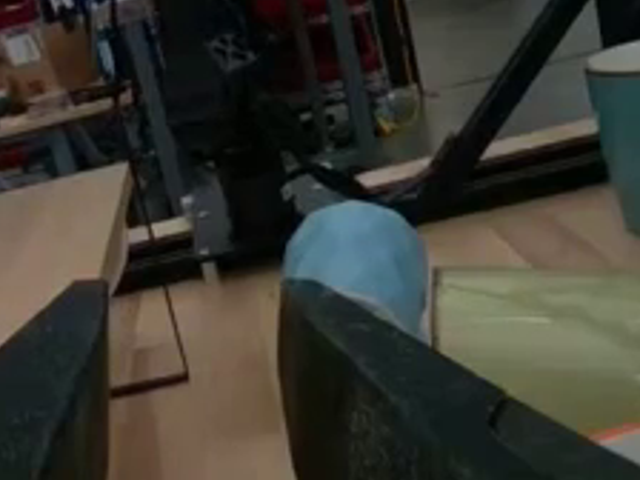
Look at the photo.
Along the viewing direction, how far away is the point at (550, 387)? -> 40.0 cm.
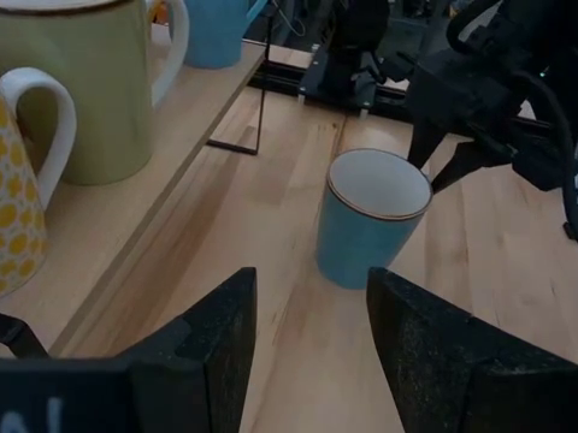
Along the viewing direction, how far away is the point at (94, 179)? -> 25.8 cm.
